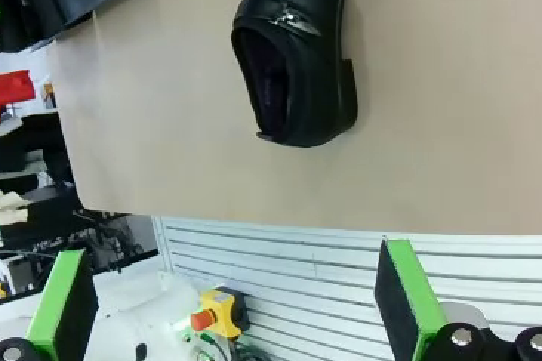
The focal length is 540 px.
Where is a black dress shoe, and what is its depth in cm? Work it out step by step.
Position in the image: (288, 25)
Edge pixels: (235, 17), (343, 6)
Apparent size = √((343 − 235)² + (17 − 6)²) = 109 px
Real size ≈ 10.3 cm
Distance = focal length × real size ÷ apparent size = 540 × 10.3 ÷ 109 = 51.0 cm
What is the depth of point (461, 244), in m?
0.60
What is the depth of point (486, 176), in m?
0.42
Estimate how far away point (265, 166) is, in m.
0.65
